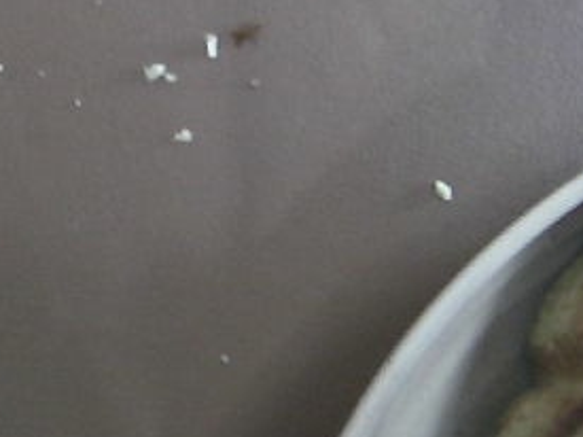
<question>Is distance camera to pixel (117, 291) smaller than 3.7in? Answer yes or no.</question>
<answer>No.</answer>
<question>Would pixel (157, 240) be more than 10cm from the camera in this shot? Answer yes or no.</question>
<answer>Yes.</answer>
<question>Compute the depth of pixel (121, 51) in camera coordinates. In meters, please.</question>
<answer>Around 0.154m.</answer>
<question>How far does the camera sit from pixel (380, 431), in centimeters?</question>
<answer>Around 15.5cm.</answer>
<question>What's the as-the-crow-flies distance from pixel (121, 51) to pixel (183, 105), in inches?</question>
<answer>Around 0.5in.</answer>
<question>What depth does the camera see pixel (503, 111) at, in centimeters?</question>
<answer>Around 17.4cm.</answer>
